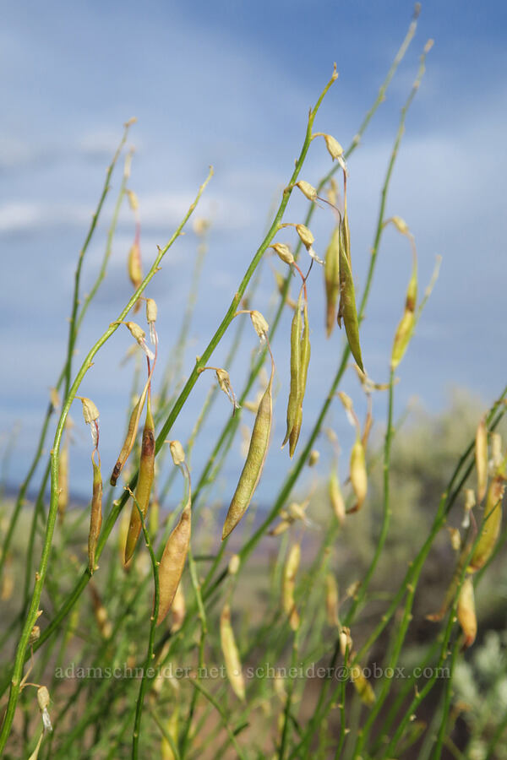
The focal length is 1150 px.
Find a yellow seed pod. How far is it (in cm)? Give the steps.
Pixel: (173, 562)
Endpoints: (157, 625), (188, 503)
Apparent span = √((188 − 157)² + (625 − 503)²) = 126 px
True span ≈ 2.2 cm
Depth = focal length × true span / apparent span = 1150 × 2.2 / 126 = 20.1 cm
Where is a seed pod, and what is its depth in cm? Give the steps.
Pixel: (253, 461)
Endpoints: (226, 537), (271, 358)
Apparent span = √((271 − 226)² + (537 − 358)²) = 185 px
True span ≈ 3.1 cm
Depth = focal length × true span / apparent span = 1150 × 3.1 / 185 = 19.3 cm
